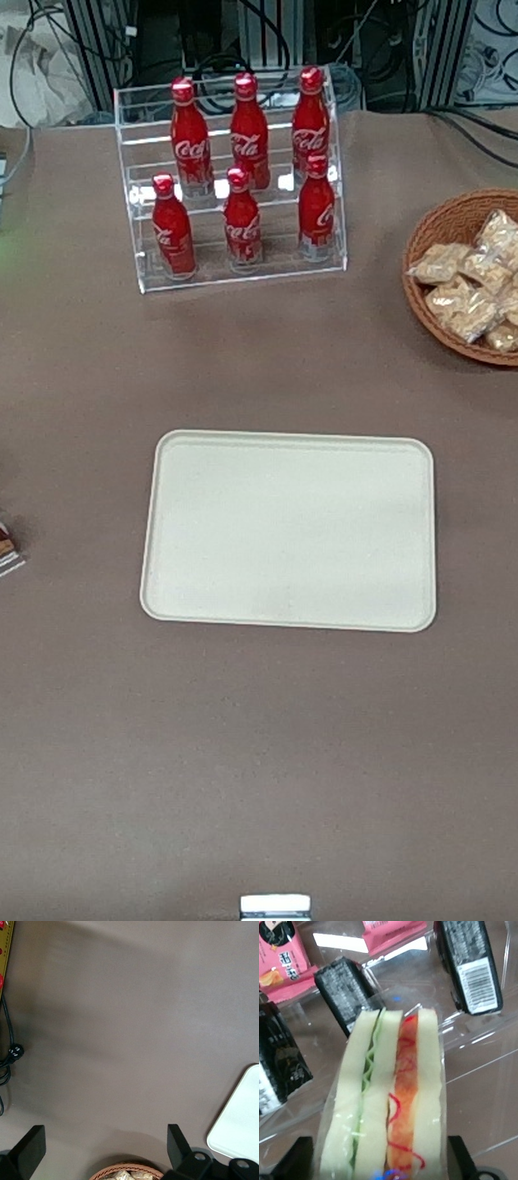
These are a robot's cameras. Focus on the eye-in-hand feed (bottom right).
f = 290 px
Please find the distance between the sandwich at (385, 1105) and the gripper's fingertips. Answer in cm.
3.4 centimeters in a straight line.
